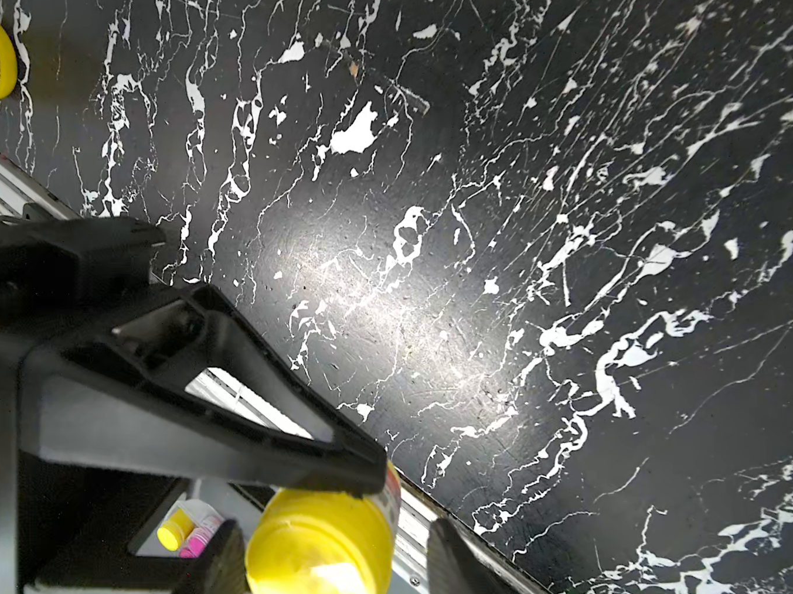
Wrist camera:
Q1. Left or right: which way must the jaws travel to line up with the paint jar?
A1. right

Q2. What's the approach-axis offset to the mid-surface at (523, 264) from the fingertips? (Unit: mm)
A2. 202

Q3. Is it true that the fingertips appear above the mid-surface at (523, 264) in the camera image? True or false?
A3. False.

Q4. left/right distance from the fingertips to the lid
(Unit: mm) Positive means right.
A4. -6

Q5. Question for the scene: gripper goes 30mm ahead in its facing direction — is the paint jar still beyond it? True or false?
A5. False.

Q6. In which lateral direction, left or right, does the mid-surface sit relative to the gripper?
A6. right

